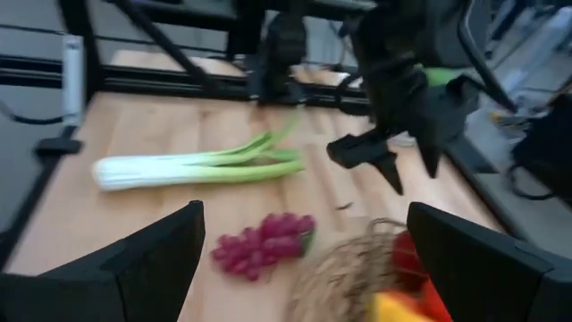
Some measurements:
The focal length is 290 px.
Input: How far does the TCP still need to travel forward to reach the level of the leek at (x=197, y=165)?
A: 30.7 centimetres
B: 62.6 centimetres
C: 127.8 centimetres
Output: A
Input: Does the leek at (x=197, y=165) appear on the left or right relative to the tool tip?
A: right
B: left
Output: B
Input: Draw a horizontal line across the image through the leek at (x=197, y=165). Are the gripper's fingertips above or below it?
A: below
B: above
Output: A
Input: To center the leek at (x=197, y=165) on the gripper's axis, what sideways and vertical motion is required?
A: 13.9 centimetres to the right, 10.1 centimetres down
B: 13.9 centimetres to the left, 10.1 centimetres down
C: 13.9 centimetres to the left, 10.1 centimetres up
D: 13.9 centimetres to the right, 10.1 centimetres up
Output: B
